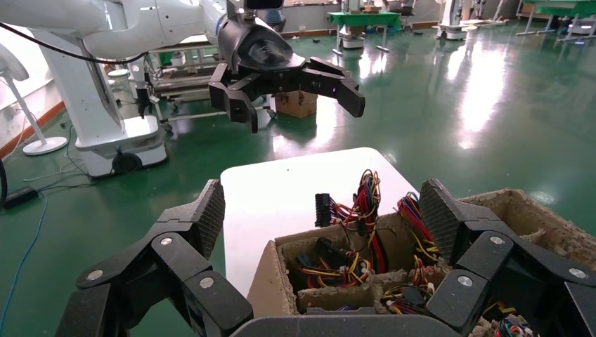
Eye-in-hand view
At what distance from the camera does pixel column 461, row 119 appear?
Close to 9.8 ft.
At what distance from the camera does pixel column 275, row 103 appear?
Close to 11.1 ft.
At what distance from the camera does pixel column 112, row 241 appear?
Close to 5.6 ft.
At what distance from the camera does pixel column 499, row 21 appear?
Close to 22.1 ft.
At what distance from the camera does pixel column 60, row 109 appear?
Close to 11.5 ft.
